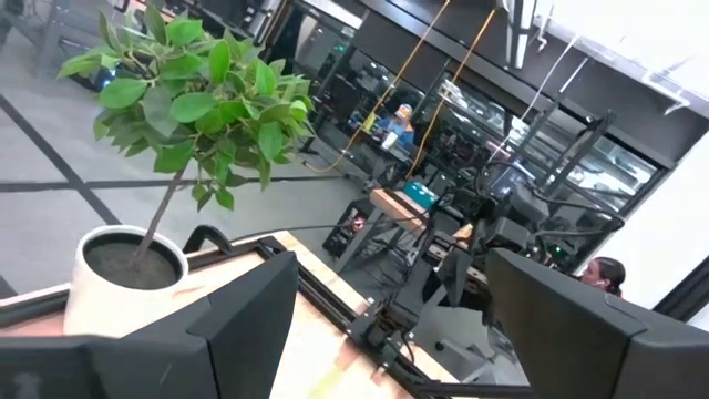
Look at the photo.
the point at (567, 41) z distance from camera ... 13 feet.
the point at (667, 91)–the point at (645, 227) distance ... 5 feet.
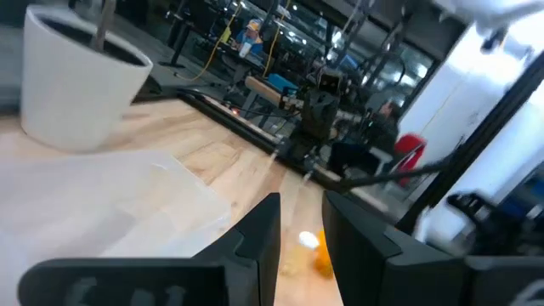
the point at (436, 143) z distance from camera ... 14 feet.
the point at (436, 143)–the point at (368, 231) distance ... 15 feet.
